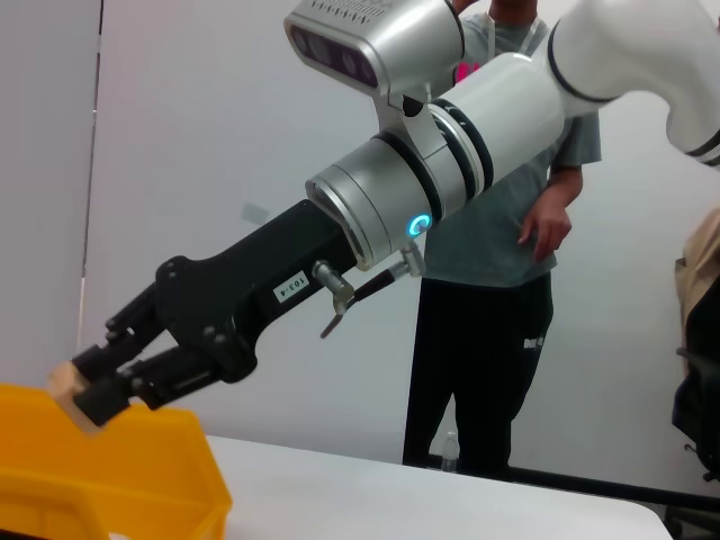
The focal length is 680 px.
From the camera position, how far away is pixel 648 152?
94.76 inches

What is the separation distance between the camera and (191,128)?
0.796m

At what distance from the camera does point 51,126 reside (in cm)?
72.0

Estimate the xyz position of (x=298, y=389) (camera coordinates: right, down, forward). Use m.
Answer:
(-0.063, 0.138, 0.806)

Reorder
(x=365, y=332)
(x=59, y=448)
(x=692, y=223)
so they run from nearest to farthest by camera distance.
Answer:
(x=59, y=448) < (x=365, y=332) < (x=692, y=223)

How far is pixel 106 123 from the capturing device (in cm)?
80.5

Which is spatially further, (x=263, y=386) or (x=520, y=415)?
(x=520, y=415)

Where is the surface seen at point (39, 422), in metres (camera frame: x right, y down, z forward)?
(-0.223, 0.107, 0.493)

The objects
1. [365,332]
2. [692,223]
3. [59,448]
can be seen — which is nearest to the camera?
[59,448]

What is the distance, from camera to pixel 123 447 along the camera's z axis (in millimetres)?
483

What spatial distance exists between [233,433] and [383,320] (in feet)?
0.741

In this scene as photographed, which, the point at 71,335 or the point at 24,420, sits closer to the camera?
the point at 24,420

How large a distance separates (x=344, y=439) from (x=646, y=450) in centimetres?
212.1

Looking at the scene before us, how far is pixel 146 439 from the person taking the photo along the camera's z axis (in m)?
0.481

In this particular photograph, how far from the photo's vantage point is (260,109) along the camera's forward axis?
78.6 cm

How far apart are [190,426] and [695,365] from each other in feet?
6.695

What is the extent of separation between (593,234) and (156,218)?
1.989 m

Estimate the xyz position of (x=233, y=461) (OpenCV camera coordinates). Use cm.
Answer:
(-12.3, 19.7, 71.4)

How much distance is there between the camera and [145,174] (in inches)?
31.74

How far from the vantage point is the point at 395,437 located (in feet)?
2.619

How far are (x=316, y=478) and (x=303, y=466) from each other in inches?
1.26

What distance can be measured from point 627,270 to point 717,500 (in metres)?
0.949

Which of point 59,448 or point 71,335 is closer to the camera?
point 59,448
